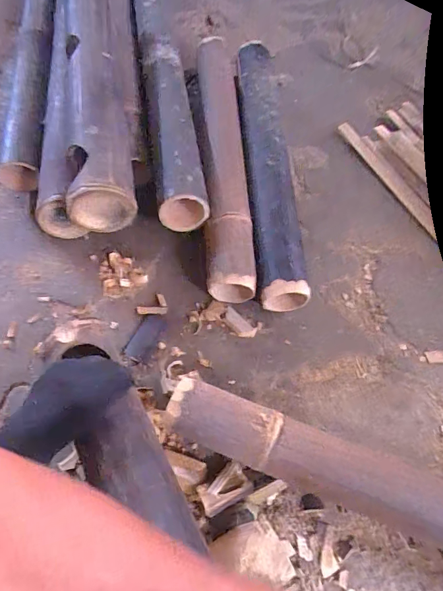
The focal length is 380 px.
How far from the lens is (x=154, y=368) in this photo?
520mm

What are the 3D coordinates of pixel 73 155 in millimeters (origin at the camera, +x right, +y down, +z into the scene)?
(-212, -200, 546)

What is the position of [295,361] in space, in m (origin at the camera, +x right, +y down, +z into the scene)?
(0.103, 0.092, 0.527)

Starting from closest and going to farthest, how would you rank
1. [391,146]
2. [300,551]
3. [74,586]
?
[74,586], [300,551], [391,146]

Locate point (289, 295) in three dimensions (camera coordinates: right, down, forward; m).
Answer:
(0.089, 0.000, 0.503)

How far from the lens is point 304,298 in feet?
1.670

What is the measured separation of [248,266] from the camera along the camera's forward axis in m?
0.515

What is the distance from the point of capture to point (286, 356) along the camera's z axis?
0.529 m

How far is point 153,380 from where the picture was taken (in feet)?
1.676

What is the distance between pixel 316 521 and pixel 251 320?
0.842 ft

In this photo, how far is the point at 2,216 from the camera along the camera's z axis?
0.634 meters

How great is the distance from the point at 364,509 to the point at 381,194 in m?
0.465

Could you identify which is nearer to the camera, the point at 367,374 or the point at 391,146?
the point at 367,374

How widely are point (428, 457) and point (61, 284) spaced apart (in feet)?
1.814

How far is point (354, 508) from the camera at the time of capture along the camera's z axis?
0.449 metres

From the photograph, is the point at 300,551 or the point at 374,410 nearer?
the point at 300,551

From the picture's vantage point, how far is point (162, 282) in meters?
0.574

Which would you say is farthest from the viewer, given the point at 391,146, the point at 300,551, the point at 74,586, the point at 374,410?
the point at 391,146

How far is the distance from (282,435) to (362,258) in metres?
0.318

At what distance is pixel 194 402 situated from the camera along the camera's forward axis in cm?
43.3

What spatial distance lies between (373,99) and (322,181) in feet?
1.045

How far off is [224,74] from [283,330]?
1.802 ft
